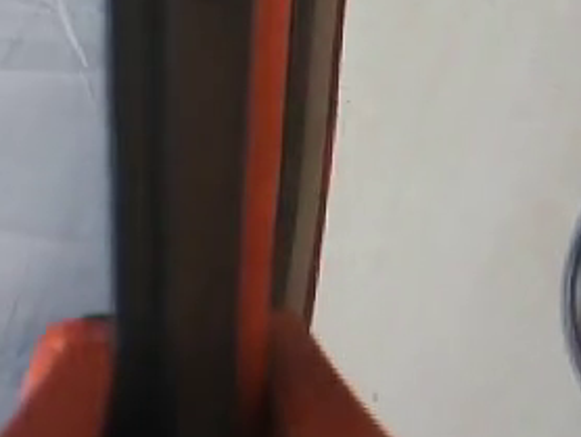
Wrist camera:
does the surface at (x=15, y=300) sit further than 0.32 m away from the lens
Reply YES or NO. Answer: YES
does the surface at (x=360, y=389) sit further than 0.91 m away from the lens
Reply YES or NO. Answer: NO
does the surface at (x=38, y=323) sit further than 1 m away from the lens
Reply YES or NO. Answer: NO
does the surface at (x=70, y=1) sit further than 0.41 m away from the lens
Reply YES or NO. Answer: YES
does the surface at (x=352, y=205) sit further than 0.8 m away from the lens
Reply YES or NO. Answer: NO
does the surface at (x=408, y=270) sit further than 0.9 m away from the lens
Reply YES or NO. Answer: NO
